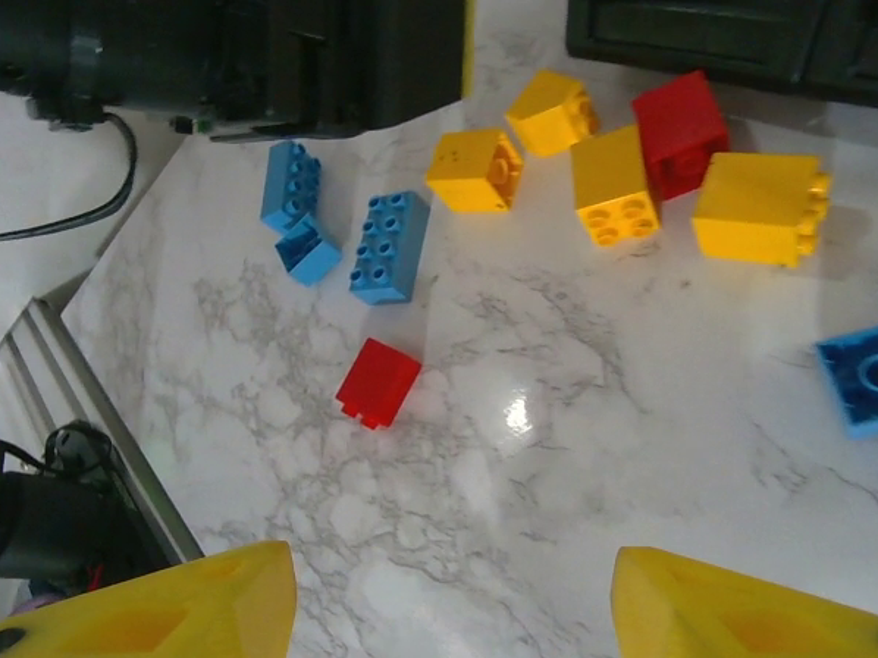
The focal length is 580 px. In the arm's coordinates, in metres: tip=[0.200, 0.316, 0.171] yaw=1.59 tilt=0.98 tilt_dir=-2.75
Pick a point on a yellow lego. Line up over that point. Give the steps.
Yellow lego: pixel (762, 207)
Where the gripper would land: (657, 608)
Error right in the image ~ 0.067 m
Error up in the image ~ 0.137 m
Image right, in the arm's axes = (cos(yaw), sin(yaw)) = (cos(1.59), sin(1.59)) = (-0.019, 1.000)
Image up, in the arm's axes = (-sin(yaw), cos(yaw)) = (-1.000, -0.019)
Move = error right * image right + error up * image up = 0.067 * (-0.019, 1.000) + 0.137 * (-1.000, -0.019) = (-0.138, 0.064) m
Goal = tip + move = (0.200, 0.316) + (-0.138, 0.064) = (0.062, 0.380) m
Length of the move = sqrt((-0.138)**2 + 0.064**2) = 0.152 m
Lined up to begin with (within 0.02 m)? 0.152 >= 0.02, so no
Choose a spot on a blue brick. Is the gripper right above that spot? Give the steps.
Blue brick: pixel (383, 273)
Where the gripper would land: (657, 608)
Error right in the image ~ -0.115 m
Error up in the image ~ 0.168 m
Image right, in the arm's axes = (cos(yaw), sin(yaw)) = (cos(1.59), sin(1.59)) = (-0.019, 1.000)
Image up, in the arm's axes = (-sin(yaw), cos(yaw)) = (-1.000, -0.019)
Move = error right * image right + error up * image up = -0.115 * (-0.019, 1.000) + 0.168 * (-1.000, -0.019) = (-0.166, -0.118) m
Goal = tip + move = (0.200, 0.316) + (-0.166, -0.118) = (0.034, 0.198) m
Length of the move = sqrt((-0.166)**2 + (-0.118)**2) = 0.204 m
Lined up (within 0.02 m)? 0.204 >= 0.02, so no
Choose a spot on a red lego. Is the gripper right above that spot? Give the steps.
Red lego: pixel (680, 122)
Where the gripper would land: (657, 608)
Error right in the image ~ 0.046 m
Error up in the image ~ 0.191 m
Image right, in the arm's axes = (cos(yaw), sin(yaw)) = (cos(1.59), sin(1.59)) = (-0.019, 1.000)
Image up, in the arm's axes = (-sin(yaw), cos(yaw)) = (-1.000, -0.019)
Move = error right * image right + error up * image up = 0.046 * (-0.019, 1.000) + 0.191 * (-1.000, -0.019) = (-0.192, 0.042) m
Goal = tip + move = (0.200, 0.316) + (-0.192, 0.042) = (0.008, 0.358) m
Length of the move = sqrt((-0.192)**2 + 0.042**2) = 0.197 m
Lined up (within 0.02 m)? 0.197 >= 0.02, so no
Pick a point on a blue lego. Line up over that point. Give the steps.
Blue lego: pixel (872, 364)
Where the gripper would land: (657, 608)
Error right in the image ~ 0.086 m
Error up in the image ~ 0.072 m
Image right, in the arm's axes = (cos(yaw), sin(yaw)) = (cos(1.59), sin(1.59)) = (-0.019, 1.000)
Image up, in the arm's axes = (-sin(yaw), cos(yaw)) = (-1.000, -0.019)
Move = error right * image right + error up * image up = 0.086 * (-0.019, 1.000) + 0.072 * (-1.000, -0.019) = (-0.074, 0.085) m
Goal = tip + move = (0.200, 0.316) + (-0.074, 0.085) = (0.126, 0.401) m
Length of the move = sqrt((-0.074)**2 + 0.085**2) = 0.113 m
Lined up to begin with (within 0.02 m)? 0.113 >= 0.02, so no
